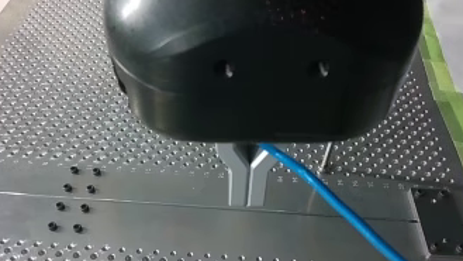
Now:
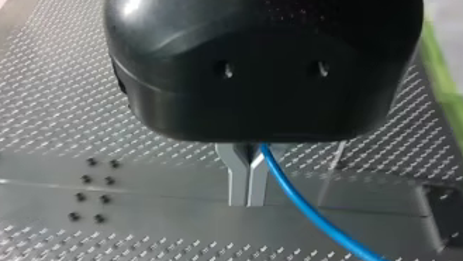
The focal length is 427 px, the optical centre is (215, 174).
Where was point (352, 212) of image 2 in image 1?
[338, 218]
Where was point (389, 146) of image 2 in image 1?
[380, 147]
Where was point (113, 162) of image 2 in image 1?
[96, 170]
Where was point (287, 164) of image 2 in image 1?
[274, 168]
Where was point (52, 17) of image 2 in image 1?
[44, 25]
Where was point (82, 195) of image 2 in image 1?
[63, 204]
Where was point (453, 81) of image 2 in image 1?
[451, 79]
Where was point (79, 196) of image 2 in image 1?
[60, 206]
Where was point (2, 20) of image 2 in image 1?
out of view
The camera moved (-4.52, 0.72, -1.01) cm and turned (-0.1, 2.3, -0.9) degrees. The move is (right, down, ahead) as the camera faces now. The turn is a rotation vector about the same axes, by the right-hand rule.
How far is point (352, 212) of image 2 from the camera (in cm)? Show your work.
In image 1: (338, 218)
Lens distortion: small
Without the rotation = (338, 218) rotated by (0.1, -2.3, 0.9) degrees = (319, 219)
Parallax in x = 319 − 352 = -33 px
Pixels from centre = 319 − 215 = 104 px
Depth = (focal length × move right − pixels from centre × move ahead) ÷ parallax = (427 × (-4.52) − 104 × (-1.01)) ÷ (-33) = (-1930.04 − (-105.04)) ÷ (-33) = -1825 ÷ (-33) = 55.3 cm
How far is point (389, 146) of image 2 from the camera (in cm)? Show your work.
In image 1: (380, 147)
Lens distortion: small
Without the rotation = (380, 147) rotated by (0.1, -2.3, 0.9) degrees = (361, 149)
Parallax in x = 361 − 389 = -28 px
Pixels from centre = 361 − 215 = 146 px
Depth = (focal length × move right − pixels from centre × move ahead) ÷ parallax = (427 × (-4.52) − 146 × (-1.01)) ÷ (-28) = (-1930.04 − (-147.46)) ÷ (-28) = -1782.58 ÷ (-28) = 63.7 cm
